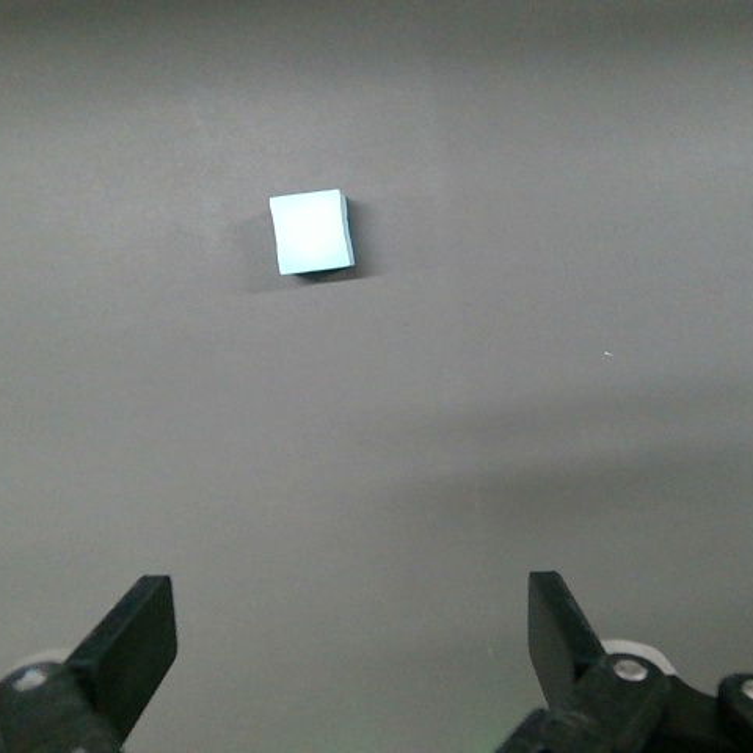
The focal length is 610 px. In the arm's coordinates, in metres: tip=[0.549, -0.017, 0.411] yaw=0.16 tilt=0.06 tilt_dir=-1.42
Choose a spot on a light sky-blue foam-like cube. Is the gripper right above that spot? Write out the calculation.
Light sky-blue foam-like cube: pixel (309, 220)
Spot straight below the gripper: (381, 384)
Gap right in the picture ≈ -0.055 m
Gap up in the picture ≈ 0.147 m
Picture right, in the arm's axes = (cos(yaw), sin(yaw)) = (cos(0.16), sin(0.16)) = (0.987, 0.159)
Picture up, in the arm's axes = (-sin(yaw), cos(yaw)) = (-0.159, 0.987)
Move = gap right * picture right + gap up * picture up = -0.055 * (0.987, 0.159) + 0.147 * (-0.159, 0.987) = (-0.078, 0.136) m
Target = tip + move = (0.549, -0.017) + (-0.078, 0.136) = (0.471, 0.119) m
Distance to move = sqrt((-0.078)^2 + 0.136^2) = 0.157 m
Lined up (within 0.02 m)? 0.157 >= 0.02, so no
